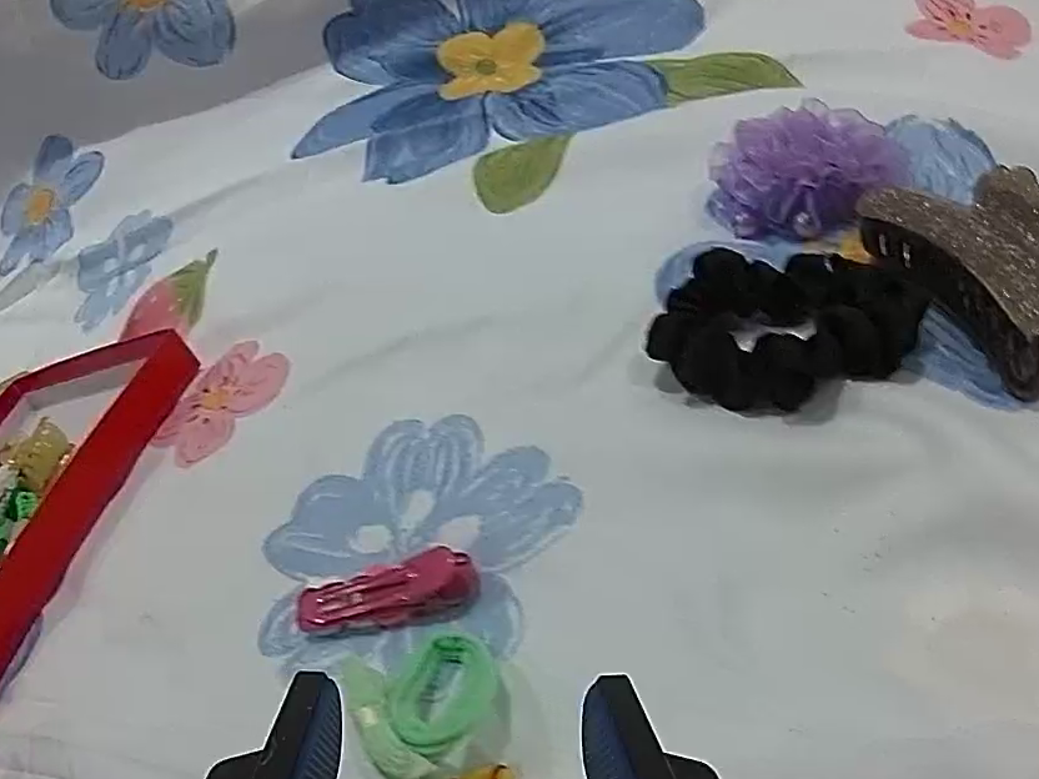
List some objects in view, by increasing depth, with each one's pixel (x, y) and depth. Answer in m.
black scrunchie: [867, 318], 0.193 m
glittery hair claw clip: [433, 581], 0.217 m
purple scrunchie: [801, 172], 0.252 m

